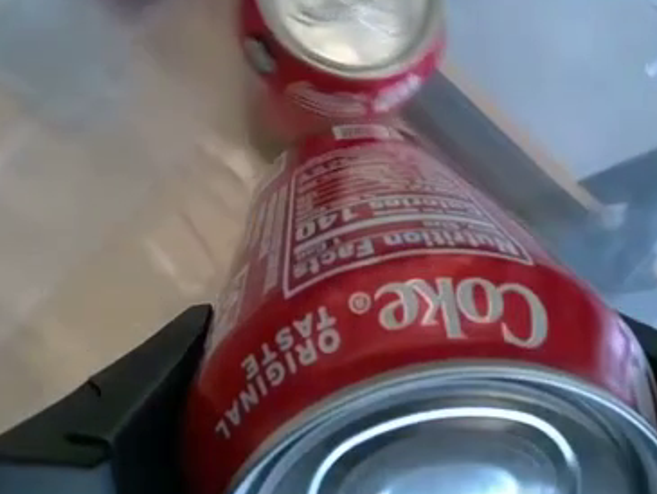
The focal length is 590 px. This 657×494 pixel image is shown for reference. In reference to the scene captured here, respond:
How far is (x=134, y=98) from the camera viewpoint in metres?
0.285

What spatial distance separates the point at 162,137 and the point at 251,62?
11.5cm

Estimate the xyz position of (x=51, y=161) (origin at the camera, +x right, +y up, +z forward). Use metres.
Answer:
(-0.129, 0.040, 0.278)

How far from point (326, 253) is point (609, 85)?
0.296m

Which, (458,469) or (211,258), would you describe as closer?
(458,469)

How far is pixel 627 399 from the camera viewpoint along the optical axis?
6.6cm

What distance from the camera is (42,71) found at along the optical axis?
11.07 inches

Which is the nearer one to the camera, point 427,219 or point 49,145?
point 427,219

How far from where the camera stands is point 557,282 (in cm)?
7.1

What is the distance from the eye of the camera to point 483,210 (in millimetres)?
89

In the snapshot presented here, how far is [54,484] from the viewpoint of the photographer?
5.2 centimetres

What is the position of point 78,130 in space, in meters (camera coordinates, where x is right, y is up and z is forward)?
(-0.118, 0.055, 0.281)

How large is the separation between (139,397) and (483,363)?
4.1 cm

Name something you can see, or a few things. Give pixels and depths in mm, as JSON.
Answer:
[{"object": "red soda can", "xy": [405, 368], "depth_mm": 62}]

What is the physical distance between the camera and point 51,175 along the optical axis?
0.911 ft

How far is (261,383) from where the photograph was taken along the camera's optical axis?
0.068m

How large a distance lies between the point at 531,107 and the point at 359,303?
275 millimetres
